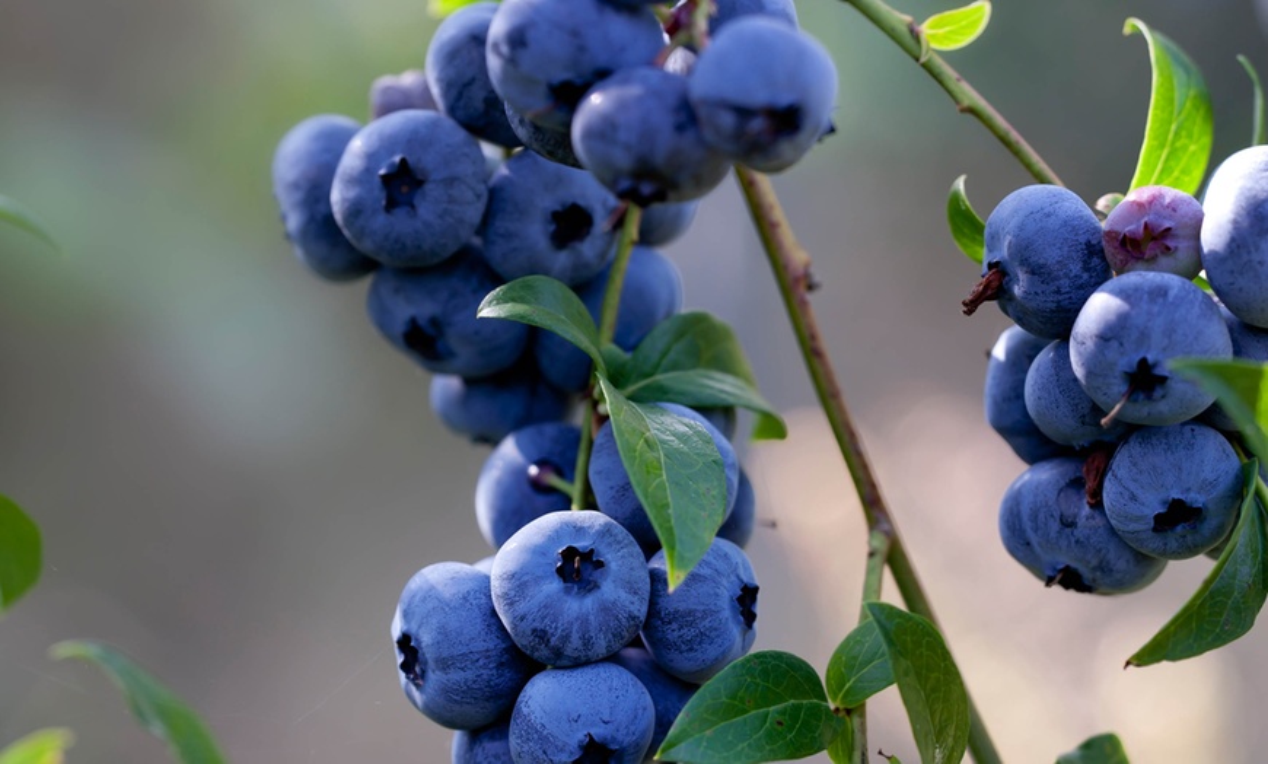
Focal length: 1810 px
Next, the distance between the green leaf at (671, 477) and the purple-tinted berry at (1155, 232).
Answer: 5.3 cm
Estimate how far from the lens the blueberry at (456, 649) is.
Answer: 18.0 cm
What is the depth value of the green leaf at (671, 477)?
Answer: 17.0 cm
